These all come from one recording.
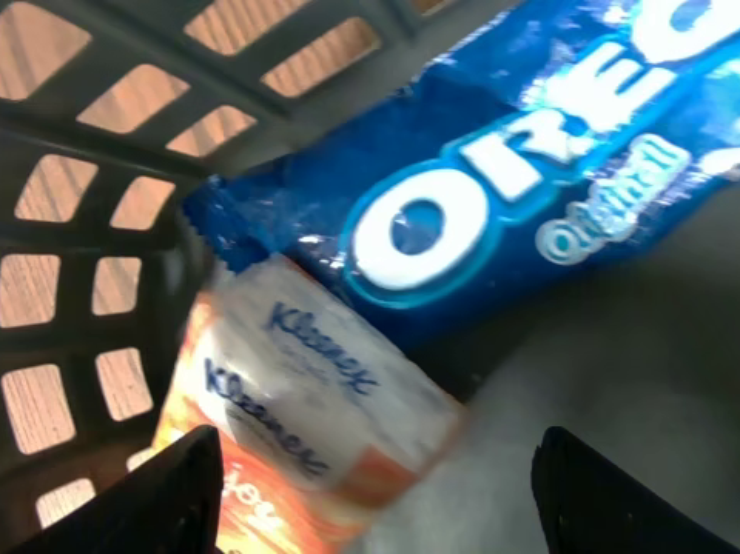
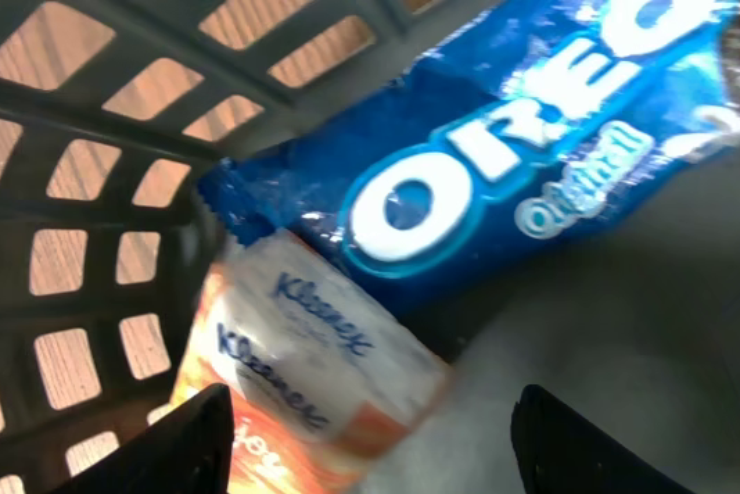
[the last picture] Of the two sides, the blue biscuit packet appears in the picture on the right.
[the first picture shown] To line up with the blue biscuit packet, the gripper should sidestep right.
